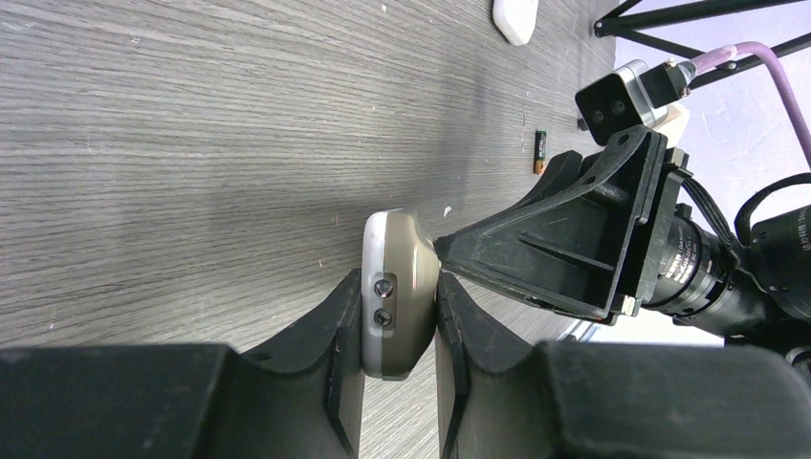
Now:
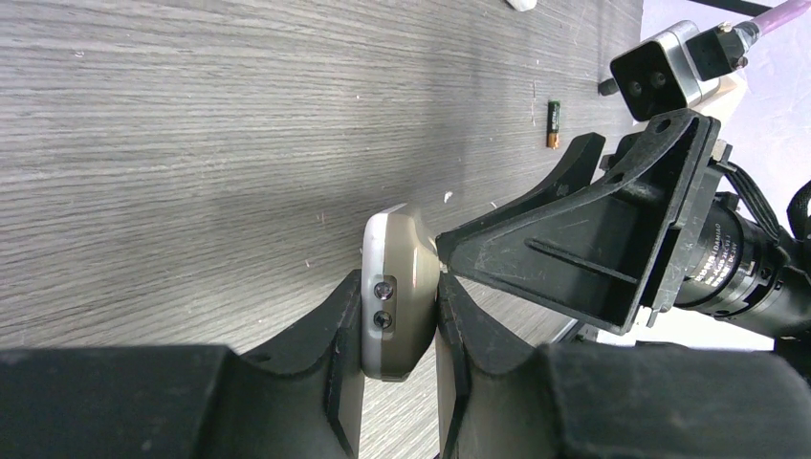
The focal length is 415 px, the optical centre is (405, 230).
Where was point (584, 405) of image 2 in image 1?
on the gripper
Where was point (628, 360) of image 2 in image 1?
on the gripper
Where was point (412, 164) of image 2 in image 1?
[418, 177]
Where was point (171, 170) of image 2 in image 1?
[206, 159]
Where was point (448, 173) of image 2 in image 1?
[448, 189]
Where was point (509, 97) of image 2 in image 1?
[502, 123]
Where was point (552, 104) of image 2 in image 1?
[539, 133]
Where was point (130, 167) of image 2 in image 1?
[169, 152]
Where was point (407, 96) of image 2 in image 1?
[416, 112]
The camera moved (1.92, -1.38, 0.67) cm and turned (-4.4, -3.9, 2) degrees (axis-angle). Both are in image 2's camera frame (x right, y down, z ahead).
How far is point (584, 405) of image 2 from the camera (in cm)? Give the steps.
Match in image 1: it moves with the camera, so can't triangulate
Estimated depth ≈ 3.2 cm
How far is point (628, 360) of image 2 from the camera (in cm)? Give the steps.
Match in image 1: it moves with the camera, so can't triangulate
Estimated depth ≈ 3.4 cm
